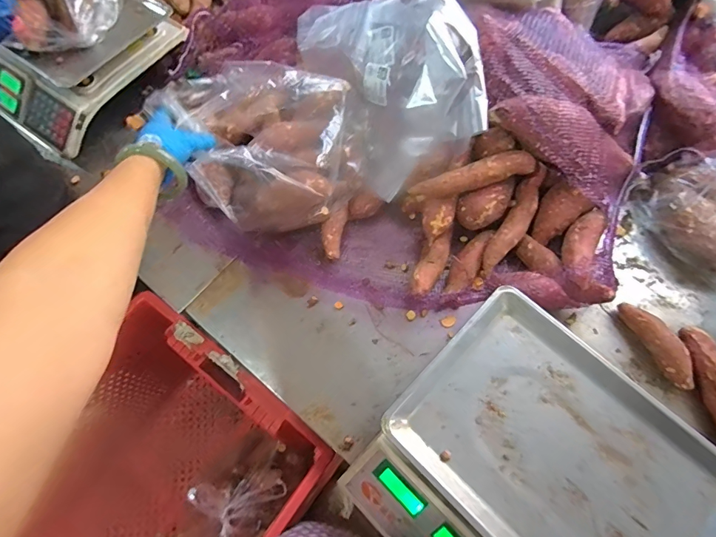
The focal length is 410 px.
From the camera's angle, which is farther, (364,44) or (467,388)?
(364,44)

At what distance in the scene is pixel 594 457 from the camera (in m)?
0.456

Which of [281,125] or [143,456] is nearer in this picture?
[281,125]

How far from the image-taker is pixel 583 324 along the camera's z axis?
0.620m

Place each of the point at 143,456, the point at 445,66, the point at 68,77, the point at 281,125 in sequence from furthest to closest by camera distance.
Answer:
the point at 143,456 > the point at 68,77 > the point at 281,125 > the point at 445,66

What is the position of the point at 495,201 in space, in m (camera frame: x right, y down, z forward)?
(0.202, -0.098, 0.605)

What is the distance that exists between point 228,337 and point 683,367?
62.6 centimetres

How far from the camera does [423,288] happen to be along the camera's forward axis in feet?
1.897

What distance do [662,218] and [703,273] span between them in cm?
10.5

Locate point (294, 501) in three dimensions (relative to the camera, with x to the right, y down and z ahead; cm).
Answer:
(-8.7, 32.0, 56.5)

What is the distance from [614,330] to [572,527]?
28.9 centimetres

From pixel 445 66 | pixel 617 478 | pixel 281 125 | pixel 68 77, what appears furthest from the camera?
pixel 68 77

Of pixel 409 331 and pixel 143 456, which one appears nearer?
pixel 409 331

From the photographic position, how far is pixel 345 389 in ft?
1.906

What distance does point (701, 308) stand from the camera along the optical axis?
60.6 centimetres

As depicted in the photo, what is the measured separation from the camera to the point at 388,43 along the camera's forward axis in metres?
0.624

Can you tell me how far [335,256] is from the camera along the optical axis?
0.636 meters

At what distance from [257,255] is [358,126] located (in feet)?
0.916

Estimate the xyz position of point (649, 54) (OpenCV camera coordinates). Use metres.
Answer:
(0.482, -0.354, 0.680)

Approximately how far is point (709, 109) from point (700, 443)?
1.492ft

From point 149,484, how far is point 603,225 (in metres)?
0.984

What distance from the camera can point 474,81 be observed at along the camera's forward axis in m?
0.557

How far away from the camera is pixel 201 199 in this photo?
686mm
